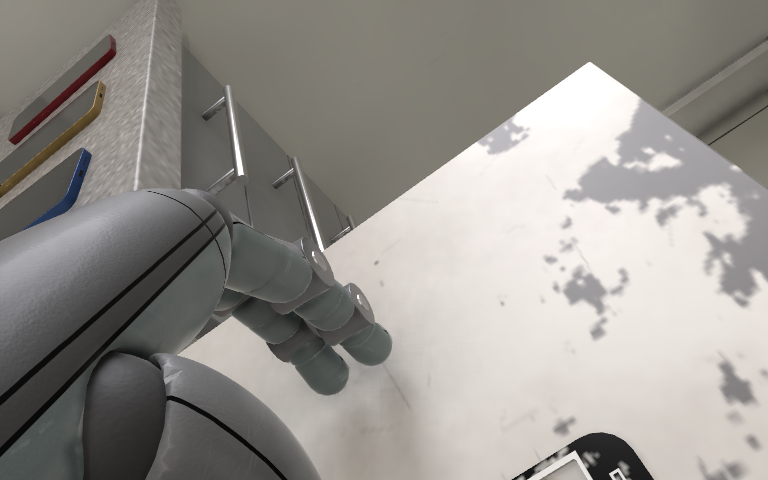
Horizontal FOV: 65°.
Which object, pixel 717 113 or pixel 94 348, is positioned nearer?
pixel 94 348

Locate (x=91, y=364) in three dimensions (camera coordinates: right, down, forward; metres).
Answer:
(-0.039, 0.016, 0.080)

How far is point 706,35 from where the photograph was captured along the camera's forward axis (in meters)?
1.058

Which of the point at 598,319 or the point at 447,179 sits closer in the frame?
the point at 598,319

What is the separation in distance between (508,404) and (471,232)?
84 mm

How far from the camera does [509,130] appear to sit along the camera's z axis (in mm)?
293

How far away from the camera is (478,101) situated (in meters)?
1.020

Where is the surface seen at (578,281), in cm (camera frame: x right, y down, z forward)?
(7.1, 1.5, 22.1)

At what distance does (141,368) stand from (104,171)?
38.5 centimetres

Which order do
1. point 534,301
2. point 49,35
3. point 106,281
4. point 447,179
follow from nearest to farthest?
point 106,281 → point 534,301 → point 447,179 → point 49,35

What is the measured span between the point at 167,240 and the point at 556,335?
0.146 m

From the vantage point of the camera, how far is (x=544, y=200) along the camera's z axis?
254 mm

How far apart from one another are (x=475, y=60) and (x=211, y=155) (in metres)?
0.515

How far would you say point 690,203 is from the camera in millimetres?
215

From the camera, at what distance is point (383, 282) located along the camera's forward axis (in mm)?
278

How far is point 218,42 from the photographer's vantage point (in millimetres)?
856

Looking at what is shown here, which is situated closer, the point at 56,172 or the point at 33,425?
the point at 33,425

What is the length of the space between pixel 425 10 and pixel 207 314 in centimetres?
86.6

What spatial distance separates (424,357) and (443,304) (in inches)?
0.95

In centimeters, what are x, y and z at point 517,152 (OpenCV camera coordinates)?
(6.1, -4.0, 28.0)

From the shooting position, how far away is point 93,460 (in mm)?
76

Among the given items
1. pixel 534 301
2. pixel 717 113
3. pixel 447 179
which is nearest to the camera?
pixel 534 301

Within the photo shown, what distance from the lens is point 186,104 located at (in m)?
0.657
